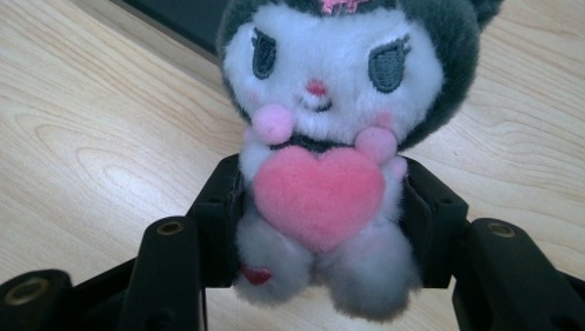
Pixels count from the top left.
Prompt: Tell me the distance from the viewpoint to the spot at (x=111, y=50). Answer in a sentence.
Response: In camera coordinates, the spot at (x=111, y=50) has a depth of 19.1 cm.

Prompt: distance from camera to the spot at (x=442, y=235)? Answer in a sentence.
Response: From the look of it, the spot at (x=442, y=235) is 7.3 cm from the camera.

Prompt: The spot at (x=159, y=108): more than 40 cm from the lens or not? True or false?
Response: false

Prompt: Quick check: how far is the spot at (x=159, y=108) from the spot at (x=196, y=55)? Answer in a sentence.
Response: From the spot at (x=159, y=108) to the spot at (x=196, y=55) it is 4.1 cm.

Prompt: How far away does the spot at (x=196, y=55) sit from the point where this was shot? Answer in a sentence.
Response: The distance from the camera to the spot at (x=196, y=55) is 19.1 cm.

